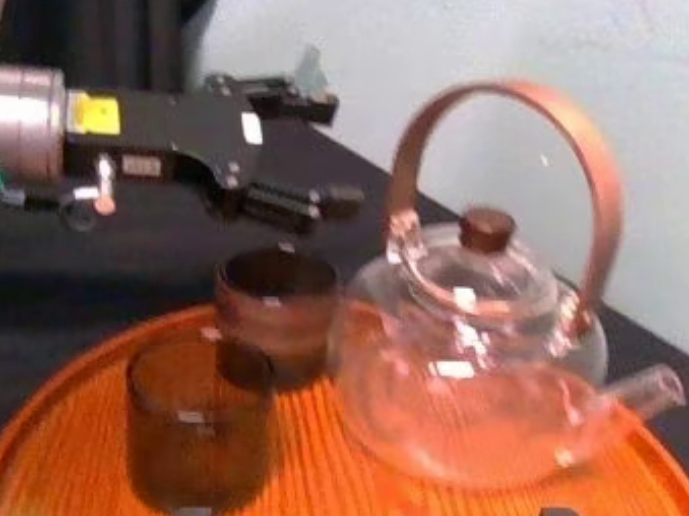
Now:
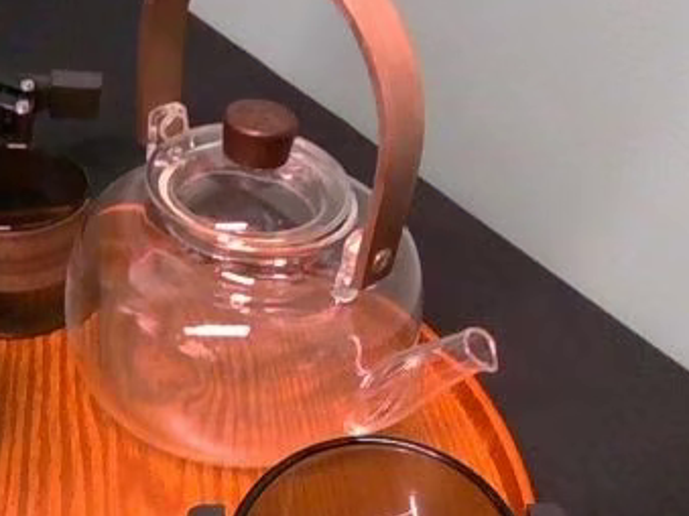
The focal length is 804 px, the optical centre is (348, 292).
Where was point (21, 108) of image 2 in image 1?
[313, 213]
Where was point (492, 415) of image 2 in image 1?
[663, 458]
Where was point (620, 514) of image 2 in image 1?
out of view
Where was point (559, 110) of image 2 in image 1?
out of view
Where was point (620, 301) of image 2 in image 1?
out of view
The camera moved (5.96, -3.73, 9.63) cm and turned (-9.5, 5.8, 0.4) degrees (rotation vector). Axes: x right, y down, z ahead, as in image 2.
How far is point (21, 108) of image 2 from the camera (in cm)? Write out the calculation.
Same point in image 1: (313, 213)
Lens distortion: small
Without the rotation = (313, 213) rotated by (9.5, -5.8, -0.4) degrees = (227, 74)
Disparity in x = 227 − 21 = 206 px
Pixels from centre = 227 − 348 = -121 px
Depth = (focal length × move right − pixels from centre × move ahead) / disparity = (804 × 5.96 − (-121) × 9.63) / 206 = (4791.84 − (-1165.23)) / 206 = 5957.07 / 206 = 28.9 cm
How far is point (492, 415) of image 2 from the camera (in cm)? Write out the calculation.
Same point in image 1: (663, 458)
Lens distortion: small
Without the rotation = (663, 458) rotated by (9.5, -5.8, -0.4) degrees = (568, 317)
Disparity in y = 317 − 415 = -98 px
Pixels from centre = 317 − 292 = 25 px
Depth = (focal length × move down − pixels from centre × move ahead) / disparity = (804 × (-3.73) − 25 × 9.63) / (-98) = (-2998.92 − 240.75) / (-98) = -3239.67 / (-98) = 33.1 cm
